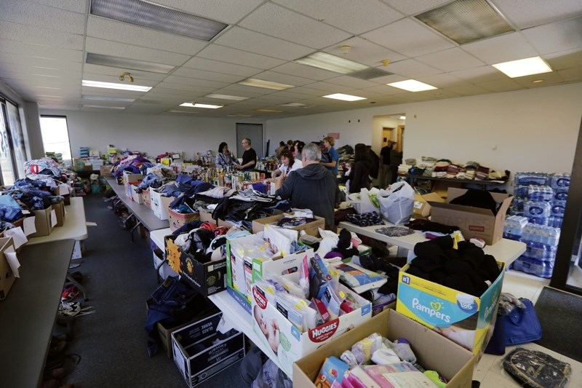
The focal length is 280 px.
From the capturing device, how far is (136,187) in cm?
392

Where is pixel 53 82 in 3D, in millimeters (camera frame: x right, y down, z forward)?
(-3943, -1848, 4664)

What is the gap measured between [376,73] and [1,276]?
4.45 metres

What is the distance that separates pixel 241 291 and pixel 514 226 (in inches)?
150

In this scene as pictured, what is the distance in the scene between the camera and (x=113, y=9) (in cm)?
221

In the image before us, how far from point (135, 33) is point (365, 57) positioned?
8.11ft

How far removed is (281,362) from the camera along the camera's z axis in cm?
103

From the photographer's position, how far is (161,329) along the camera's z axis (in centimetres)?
213

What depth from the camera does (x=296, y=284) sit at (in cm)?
120

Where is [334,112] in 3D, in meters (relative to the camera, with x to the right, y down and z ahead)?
(1.39, -2.62, 9.03)

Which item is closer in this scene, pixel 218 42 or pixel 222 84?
pixel 218 42

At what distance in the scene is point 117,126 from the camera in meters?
9.57

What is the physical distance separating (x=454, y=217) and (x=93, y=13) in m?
3.33

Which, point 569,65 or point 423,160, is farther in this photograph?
point 423,160

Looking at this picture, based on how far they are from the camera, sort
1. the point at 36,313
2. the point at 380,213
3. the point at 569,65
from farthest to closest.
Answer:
the point at 569,65, the point at 380,213, the point at 36,313

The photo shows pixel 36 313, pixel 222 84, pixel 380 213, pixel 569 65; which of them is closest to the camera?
pixel 36 313

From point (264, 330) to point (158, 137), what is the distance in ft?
35.4

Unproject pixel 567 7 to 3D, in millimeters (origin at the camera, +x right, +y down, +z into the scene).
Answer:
(2125, -1429, 2156)

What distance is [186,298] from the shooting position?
7.45 feet

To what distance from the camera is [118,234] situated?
4.90 meters

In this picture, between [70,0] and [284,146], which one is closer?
[70,0]

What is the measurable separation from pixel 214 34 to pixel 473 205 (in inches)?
113

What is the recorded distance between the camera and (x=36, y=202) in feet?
7.97
